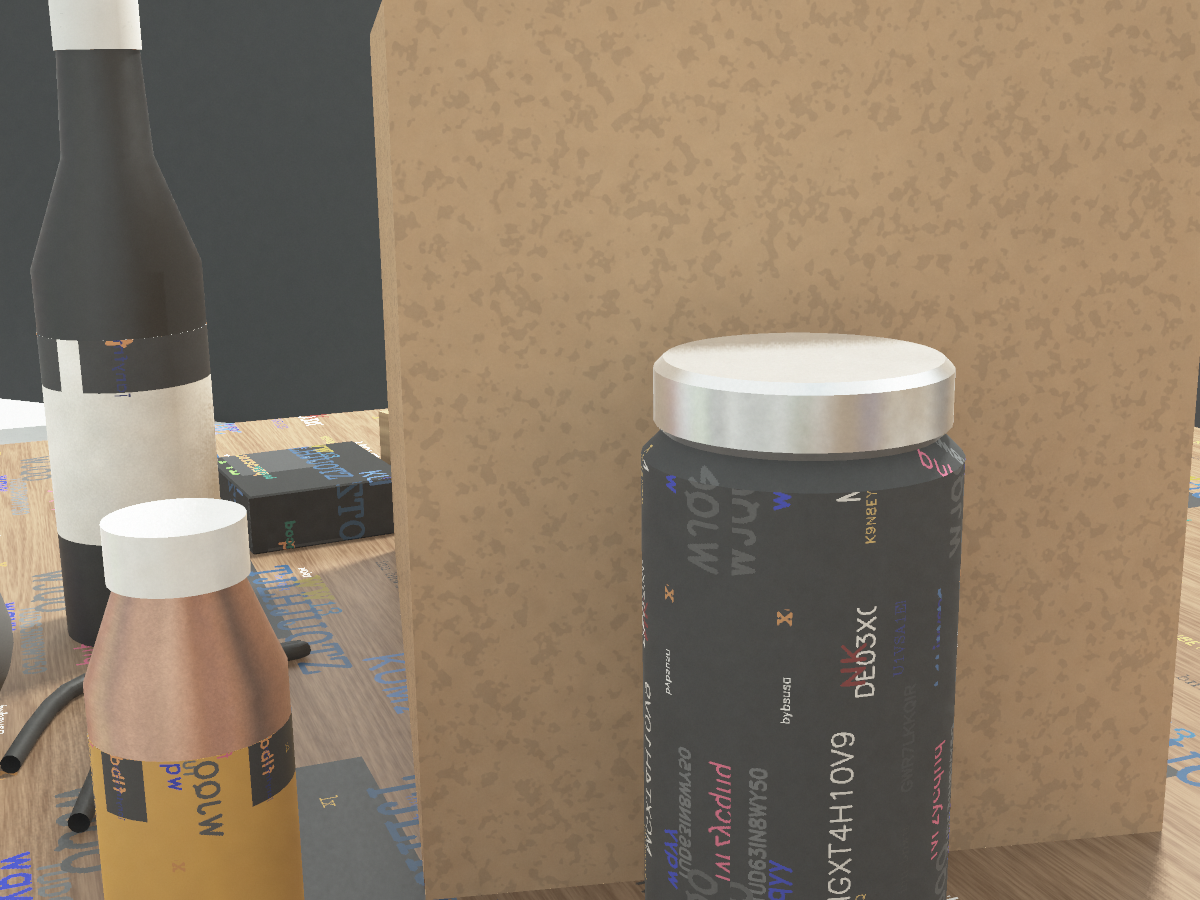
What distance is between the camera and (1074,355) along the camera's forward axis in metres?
0.380

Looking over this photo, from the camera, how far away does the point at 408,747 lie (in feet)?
1.562

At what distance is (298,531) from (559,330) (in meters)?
0.350

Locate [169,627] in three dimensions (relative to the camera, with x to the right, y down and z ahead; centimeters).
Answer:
(-8.8, 3.6, 31.2)

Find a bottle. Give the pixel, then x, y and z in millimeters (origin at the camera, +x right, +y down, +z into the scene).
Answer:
(190,714), at (-83, 54, 311)

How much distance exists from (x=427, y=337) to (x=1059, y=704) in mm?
192

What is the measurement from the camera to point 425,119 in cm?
34.2

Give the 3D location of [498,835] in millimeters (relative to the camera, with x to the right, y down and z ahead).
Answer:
(-26, 98, 386)

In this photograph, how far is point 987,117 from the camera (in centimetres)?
36.2

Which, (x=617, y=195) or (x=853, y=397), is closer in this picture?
(x=853, y=397)

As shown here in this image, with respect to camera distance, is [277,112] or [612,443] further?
[277,112]

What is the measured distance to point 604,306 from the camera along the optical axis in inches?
14.12

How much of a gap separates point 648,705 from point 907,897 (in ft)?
0.214

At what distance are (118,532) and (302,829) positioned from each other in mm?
144

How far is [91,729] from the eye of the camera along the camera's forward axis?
1.052ft

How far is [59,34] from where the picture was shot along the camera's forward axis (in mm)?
527

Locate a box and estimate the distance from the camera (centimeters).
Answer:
[309, 495], 67.7 centimeters

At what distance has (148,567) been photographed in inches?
12.19
